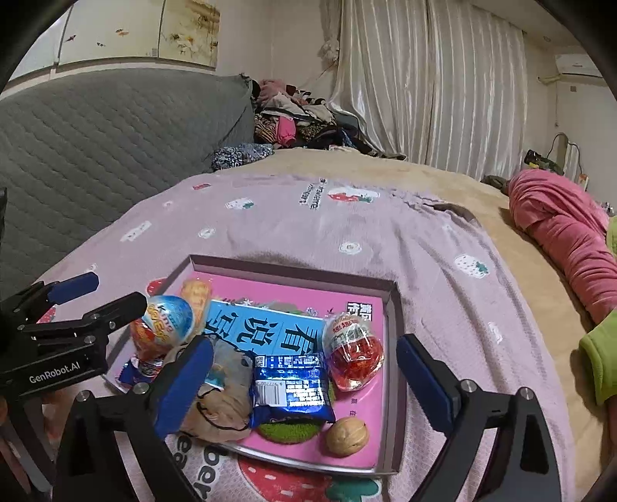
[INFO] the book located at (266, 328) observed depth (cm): 26.7
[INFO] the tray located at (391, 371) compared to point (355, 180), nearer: tray located at (391, 371)
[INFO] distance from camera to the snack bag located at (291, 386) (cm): 16.9
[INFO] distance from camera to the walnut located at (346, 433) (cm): 14.8
